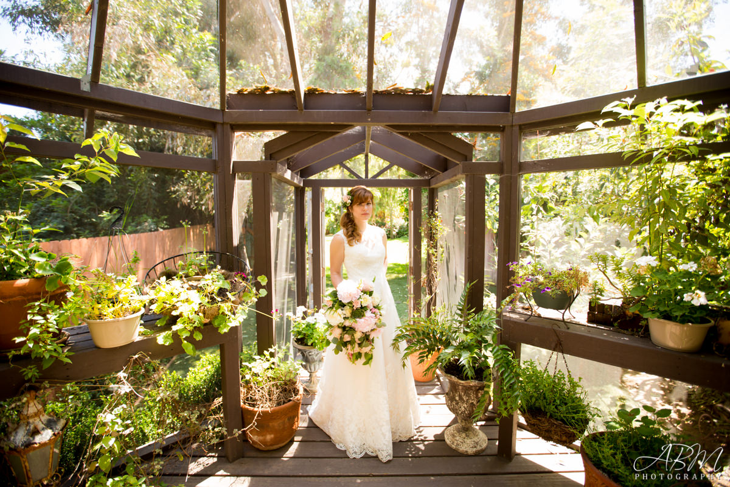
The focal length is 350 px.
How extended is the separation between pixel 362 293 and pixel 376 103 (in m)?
1.47

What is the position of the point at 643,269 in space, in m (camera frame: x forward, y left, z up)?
(2.02, -1.61, -0.15)

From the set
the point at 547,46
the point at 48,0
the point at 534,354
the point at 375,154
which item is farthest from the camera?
the point at 375,154

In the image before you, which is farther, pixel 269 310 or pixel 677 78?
pixel 269 310

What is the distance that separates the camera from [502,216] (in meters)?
2.76

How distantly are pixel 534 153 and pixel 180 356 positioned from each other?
315 cm

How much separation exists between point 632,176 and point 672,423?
58.7 inches

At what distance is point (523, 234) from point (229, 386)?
245 centimetres

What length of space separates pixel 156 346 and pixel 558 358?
272cm

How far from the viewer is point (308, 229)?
480 cm

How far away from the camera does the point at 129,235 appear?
2.35 metres

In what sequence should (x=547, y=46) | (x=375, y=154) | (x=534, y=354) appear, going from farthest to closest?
(x=375, y=154) → (x=534, y=354) → (x=547, y=46)

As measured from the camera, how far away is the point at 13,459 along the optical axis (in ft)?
5.06

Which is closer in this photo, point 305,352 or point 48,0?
point 48,0

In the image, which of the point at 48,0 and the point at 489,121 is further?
the point at 489,121

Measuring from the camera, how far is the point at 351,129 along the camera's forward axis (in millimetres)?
3541

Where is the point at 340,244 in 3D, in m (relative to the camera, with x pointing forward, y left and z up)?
(2.85, 0.20, -0.01)

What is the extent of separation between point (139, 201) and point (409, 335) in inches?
82.3

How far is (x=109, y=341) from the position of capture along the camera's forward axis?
1.77 meters

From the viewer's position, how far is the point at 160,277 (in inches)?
82.7

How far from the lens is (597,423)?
2502mm

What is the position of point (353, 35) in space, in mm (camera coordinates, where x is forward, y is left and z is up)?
(2580, 83, 1530)

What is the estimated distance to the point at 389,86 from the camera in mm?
2705
